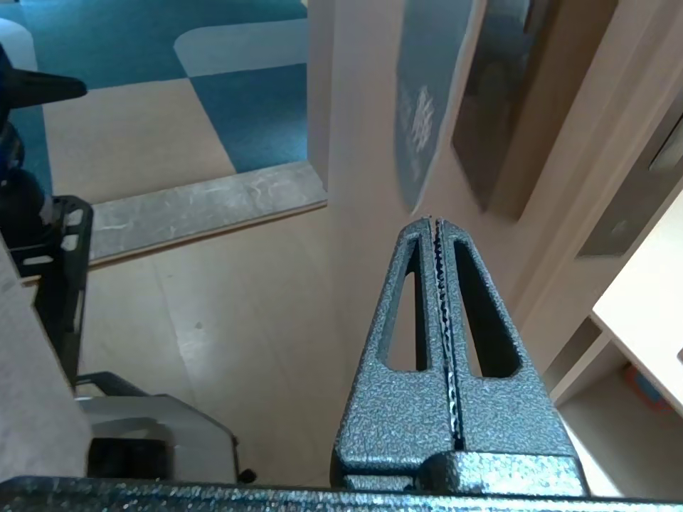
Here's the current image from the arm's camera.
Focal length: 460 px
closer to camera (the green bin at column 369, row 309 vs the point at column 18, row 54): Not in this picture.
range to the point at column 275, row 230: 4.7 ft.
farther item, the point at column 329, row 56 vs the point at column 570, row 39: The point at column 329, row 56.
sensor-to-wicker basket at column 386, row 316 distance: No wicker basket visible.
